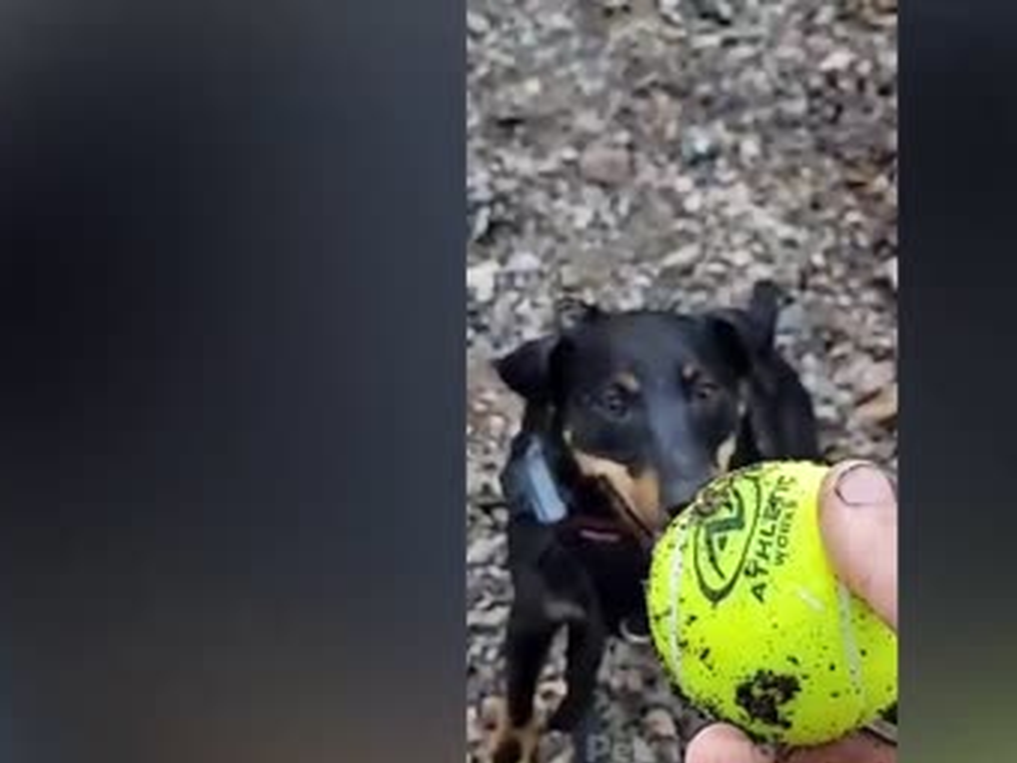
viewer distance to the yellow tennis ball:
21.1 inches.
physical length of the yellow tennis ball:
2.6 inches.
